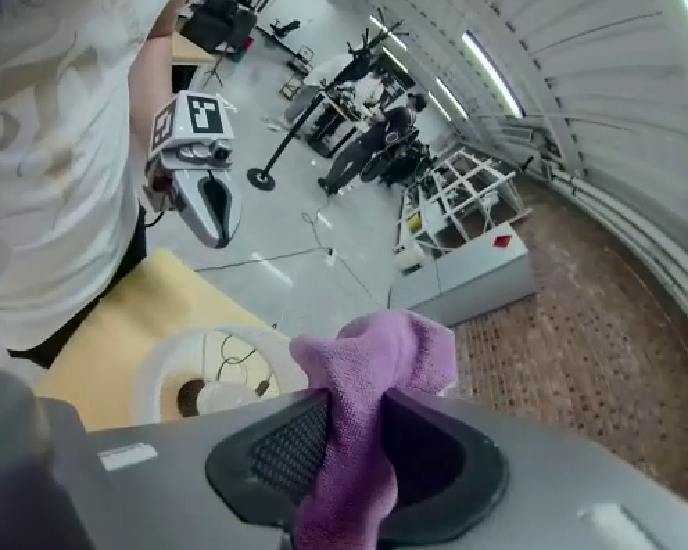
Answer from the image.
[request] depth check: the cloth at [362, 421] vs the lamp shade at [211, 371], which is farther
[reply] the lamp shade
[request] Estimate the distance that separates the cloth at [362, 421] and the lamp shade at [211, 371].
[reply] 0.47 m
[request] So how far away from us is the spot at pixel [527, 388] in this picture?
[reply] 1.11 m
[request] Depth estimate for the spot at pixel [531, 414], please.
[reply] 0.96 m
[request] Say how much deeper the spot at pixel [533, 157] sits than the spot at pixel [291, 284].
[reply] 0.31 m
